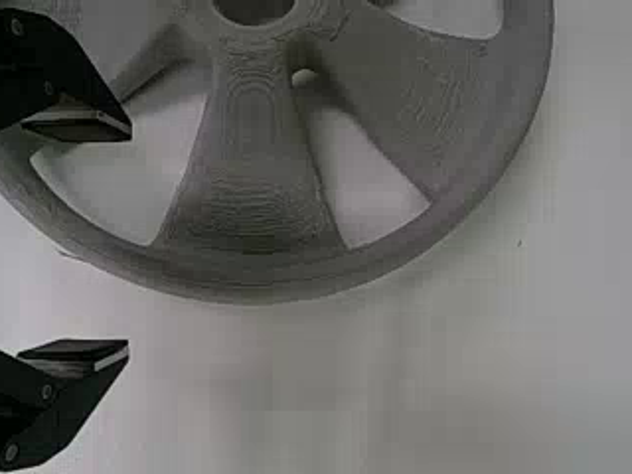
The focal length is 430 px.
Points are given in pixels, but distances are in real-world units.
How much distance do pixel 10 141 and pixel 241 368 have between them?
0.150m

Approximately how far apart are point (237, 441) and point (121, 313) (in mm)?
86

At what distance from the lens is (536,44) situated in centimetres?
20.3

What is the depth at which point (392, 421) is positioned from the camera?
0.695 ft

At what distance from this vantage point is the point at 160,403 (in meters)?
0.208

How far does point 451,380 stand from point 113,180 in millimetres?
202

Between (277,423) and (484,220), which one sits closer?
(277,423)

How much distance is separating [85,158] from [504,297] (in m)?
0.232

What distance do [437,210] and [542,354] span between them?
10.2 cm

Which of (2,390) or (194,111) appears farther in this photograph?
(194,111)

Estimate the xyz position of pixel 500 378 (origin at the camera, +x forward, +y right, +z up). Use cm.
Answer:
(21.8, 9.5, -7.3)

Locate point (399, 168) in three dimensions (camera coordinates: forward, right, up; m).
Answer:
(0.228, 0.045, 0.036)

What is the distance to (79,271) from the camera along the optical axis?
0.216m

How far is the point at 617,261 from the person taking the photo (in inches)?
9.04

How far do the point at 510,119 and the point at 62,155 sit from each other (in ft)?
0.734

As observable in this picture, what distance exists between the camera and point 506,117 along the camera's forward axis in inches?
7.71

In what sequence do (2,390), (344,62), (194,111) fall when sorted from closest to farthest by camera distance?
(2,390) < (344,62) < (194,111)

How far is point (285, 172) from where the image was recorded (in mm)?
205

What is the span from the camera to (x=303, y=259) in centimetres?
19.2

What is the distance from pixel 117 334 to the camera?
0.212 m

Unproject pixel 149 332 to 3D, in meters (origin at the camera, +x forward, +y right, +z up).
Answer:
(0.213, -0.084, -0.048)

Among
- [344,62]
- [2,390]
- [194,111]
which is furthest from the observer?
[194,111]
